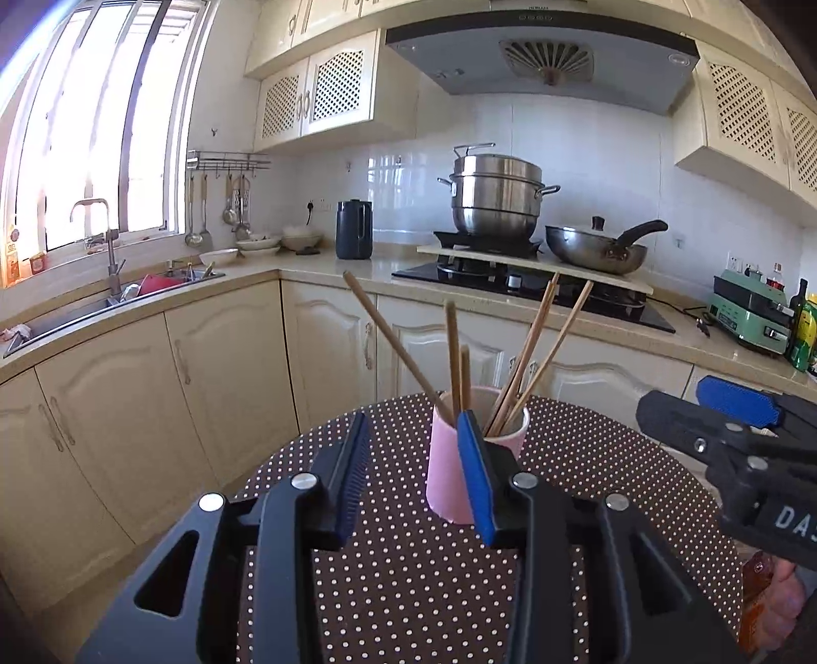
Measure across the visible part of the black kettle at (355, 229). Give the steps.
Real span ≈ 14.3 cm
Edges: (335, 229), (373, 229)
Span in the image = 373 - 335 = 38 px
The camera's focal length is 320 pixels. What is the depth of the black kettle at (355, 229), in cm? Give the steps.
Depth = focal length · real span / span in the image = 320 · 14.3 / 38 = 120.4 cm
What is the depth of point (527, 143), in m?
0.974
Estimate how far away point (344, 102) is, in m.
0.934
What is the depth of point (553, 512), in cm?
6.5
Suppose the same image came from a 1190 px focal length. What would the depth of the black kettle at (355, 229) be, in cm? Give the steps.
Depth = focal length · real span / span in the image = 1190 · 14.3 / 38 = 447.8 cm
